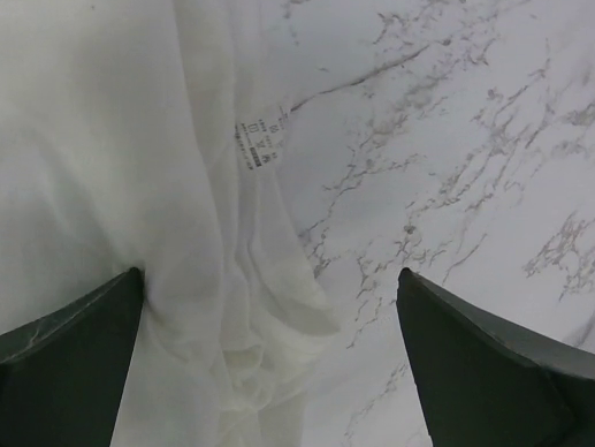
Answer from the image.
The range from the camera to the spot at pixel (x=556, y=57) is 22.8 cm.
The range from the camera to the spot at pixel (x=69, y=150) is 14.0 cm.
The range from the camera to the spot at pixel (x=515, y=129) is 23.3 cm.
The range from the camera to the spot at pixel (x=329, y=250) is 20.9 cm.
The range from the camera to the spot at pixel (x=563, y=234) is 28.2 cm.
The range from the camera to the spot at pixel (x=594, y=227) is 29.4 cm.
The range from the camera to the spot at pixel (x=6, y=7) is 12.2 cm.
